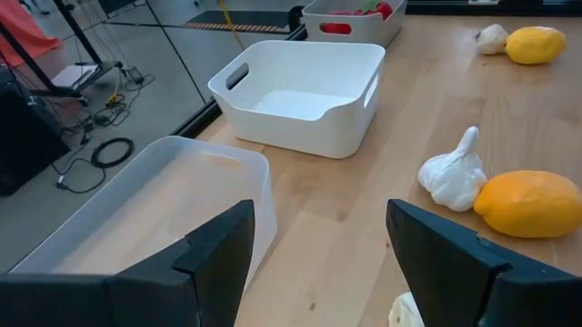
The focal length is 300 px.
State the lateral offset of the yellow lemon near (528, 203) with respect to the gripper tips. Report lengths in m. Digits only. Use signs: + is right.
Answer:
+0.168
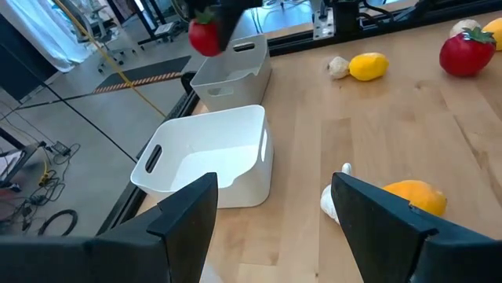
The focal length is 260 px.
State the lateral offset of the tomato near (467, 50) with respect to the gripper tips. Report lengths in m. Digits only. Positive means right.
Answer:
+0.310
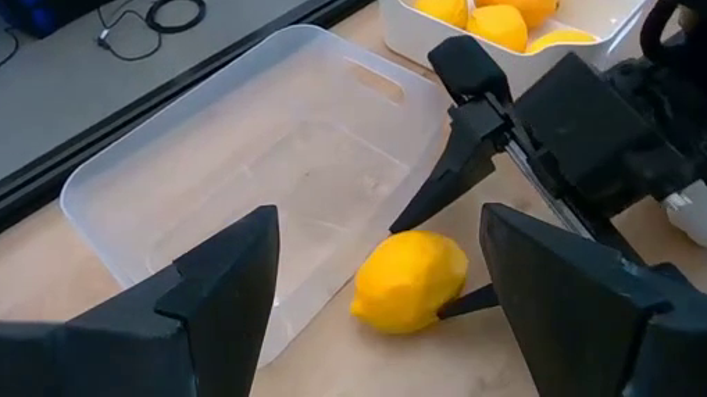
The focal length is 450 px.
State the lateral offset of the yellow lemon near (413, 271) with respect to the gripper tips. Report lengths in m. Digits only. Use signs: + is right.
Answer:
+0.030
